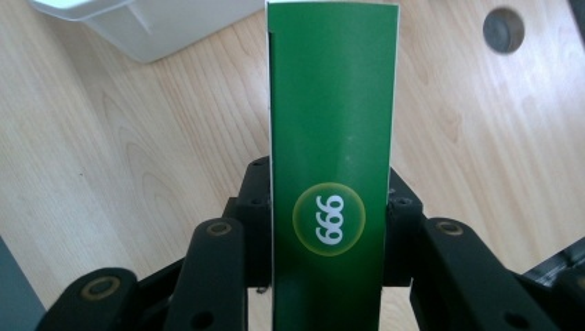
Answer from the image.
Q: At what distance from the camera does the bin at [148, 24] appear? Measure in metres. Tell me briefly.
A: Roughly 0.257 m.
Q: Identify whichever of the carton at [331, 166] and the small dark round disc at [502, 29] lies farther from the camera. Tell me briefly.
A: It's the small dark round disc.
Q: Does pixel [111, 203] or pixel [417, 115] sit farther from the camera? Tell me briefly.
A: Probably pixel [417, 115].
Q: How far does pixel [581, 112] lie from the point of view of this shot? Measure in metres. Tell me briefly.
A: Pixel [581, 112] sits about 0.330 m away.
